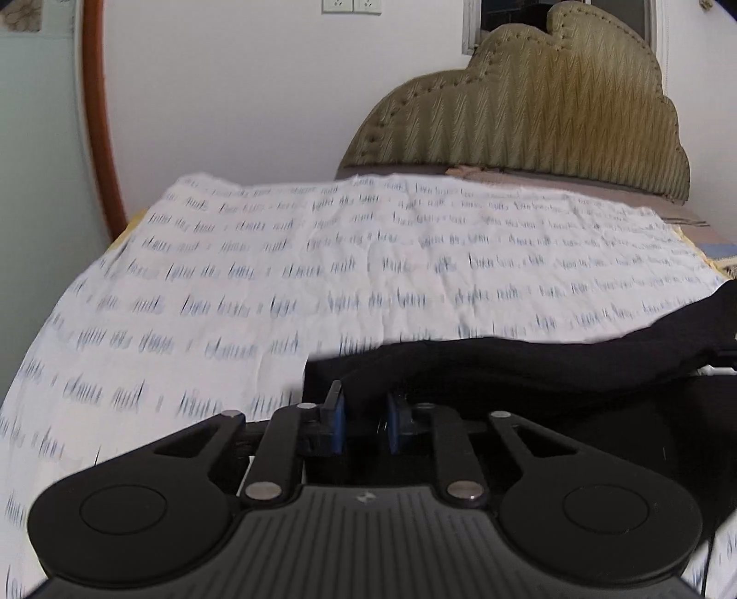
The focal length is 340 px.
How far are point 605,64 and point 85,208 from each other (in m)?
1.90

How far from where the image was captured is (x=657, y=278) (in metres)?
0.46

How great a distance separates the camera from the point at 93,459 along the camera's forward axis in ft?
0.59

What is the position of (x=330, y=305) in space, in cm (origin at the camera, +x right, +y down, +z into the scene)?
(-3.7, -0.3, 36.1)

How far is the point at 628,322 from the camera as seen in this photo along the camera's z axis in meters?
0.36

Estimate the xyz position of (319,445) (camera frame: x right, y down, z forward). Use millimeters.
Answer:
(-14, 41, 97)

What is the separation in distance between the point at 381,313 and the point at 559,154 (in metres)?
1.17

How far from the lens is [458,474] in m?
0.07

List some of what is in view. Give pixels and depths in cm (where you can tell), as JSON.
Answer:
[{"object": "white sheet", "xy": [323, 258], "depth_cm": 43.1}, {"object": "olive padded headboard", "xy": [530, 106], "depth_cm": 93.2}, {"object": "black pants", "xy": [530, 369]}]

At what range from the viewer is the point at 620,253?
0.52 metres

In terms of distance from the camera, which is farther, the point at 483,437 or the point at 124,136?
the point at 124,136

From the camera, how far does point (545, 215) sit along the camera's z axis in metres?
0.61

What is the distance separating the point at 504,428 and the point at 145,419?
0.843 feet

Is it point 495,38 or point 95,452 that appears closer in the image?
point 95,452

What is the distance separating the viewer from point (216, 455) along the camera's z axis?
2.76 inches

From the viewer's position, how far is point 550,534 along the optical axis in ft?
0.14

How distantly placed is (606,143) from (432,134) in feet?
2.74

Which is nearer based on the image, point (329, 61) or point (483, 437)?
point (483, 437)
